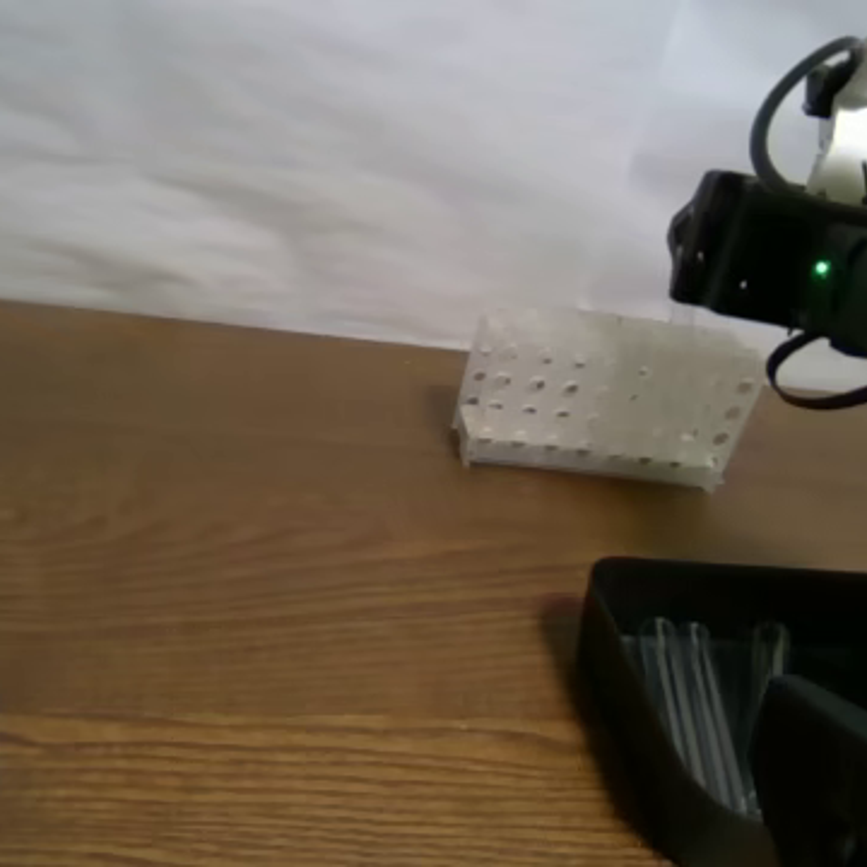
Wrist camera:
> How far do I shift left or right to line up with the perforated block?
Should be 12.6 cm right.
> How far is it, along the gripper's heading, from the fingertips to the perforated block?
Roughly 38.8 cm ahead of the tips.
